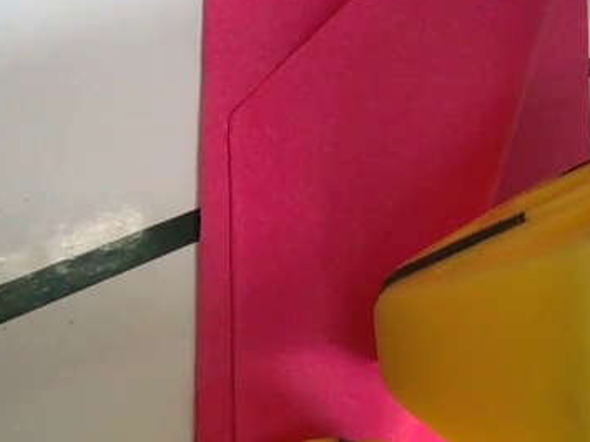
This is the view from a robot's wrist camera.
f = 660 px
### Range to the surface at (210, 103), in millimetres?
89

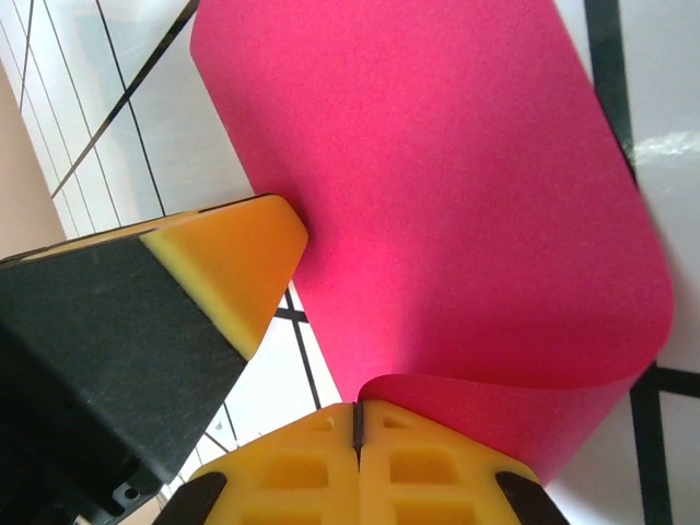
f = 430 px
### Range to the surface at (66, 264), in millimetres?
81

